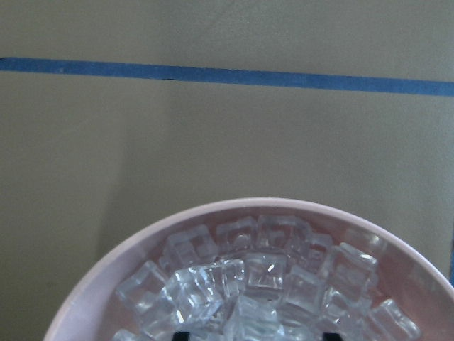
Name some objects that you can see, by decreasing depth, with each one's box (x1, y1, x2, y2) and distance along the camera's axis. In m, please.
- blue tape strip: [0, 58, 454, 97], 0.232 m
- clear plastic ice cube: [216, 217, 257, 255], 0.187 m
- clear plastic ice cube: [116, 261, 168, 315], 0.184 m
- clear plastic ice cube: [256, 215, 311, 255], 0.183 m
- clear plastic ice cube: [159, 224, 218, 274], 0.182 m
- clear plastic ice cube: [245, 253, 287, 301], 0.181 m
- clear plastic ice cube: [305, 233, 333, 274], 0.177 m
- clear plastic ice cube: [277, 265, 326, 326], 0.177 m
- clear plastic ice cube: [138, 288, 184, 341], 0.177 m
- clear plastic ice cube: [365, 299, 421, 341], 0.176 m
- clear plastic ice cube: [322, 287, 372, 320], 0.176 m
- clear plastic ice cube: [223, 296, 284, 341], 0.176 m
- clear plastic ice cube: [320, 243, 377, 301], 0.173 m
- clear plastic ice cube: [162, 269, 223, 323], 0.172 m
- pink bowl: [45, 197, 454, 341], 0.166 m

